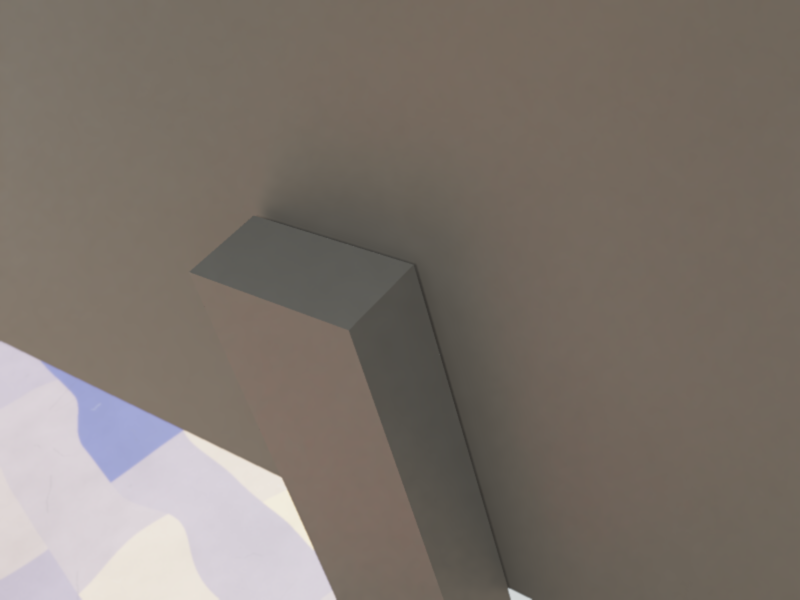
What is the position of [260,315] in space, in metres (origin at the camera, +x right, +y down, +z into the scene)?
(-0.035, 0.004, 0.293)

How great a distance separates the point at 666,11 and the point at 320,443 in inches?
6.54

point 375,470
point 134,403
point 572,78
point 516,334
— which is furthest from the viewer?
point 134,403

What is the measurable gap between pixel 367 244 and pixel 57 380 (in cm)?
50.0

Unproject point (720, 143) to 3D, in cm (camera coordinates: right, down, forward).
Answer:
(5.5, -2.7, 20.3)

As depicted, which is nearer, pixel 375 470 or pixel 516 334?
pixel 516 334

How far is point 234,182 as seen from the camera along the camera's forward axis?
0.313 m

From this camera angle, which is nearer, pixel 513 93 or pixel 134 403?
pixel 513 93

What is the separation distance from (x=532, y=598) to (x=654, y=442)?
110 mm

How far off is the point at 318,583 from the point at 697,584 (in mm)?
307

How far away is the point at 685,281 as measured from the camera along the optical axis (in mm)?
230

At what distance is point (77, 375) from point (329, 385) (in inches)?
9.16

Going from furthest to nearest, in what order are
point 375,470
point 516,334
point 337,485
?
point 337,485, point 375,470, point 516,334

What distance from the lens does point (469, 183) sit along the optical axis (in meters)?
0.252

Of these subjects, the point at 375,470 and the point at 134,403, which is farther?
the point at 134,403

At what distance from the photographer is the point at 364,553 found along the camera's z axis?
350mm

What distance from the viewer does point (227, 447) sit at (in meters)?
0.440

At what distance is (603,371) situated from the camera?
26.5cm

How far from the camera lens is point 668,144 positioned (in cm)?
21.1

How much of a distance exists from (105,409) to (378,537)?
41.3cm

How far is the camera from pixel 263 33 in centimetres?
26.4

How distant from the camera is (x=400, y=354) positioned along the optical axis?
288mm

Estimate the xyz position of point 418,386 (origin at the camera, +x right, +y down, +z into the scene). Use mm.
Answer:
(5, 22, 298)
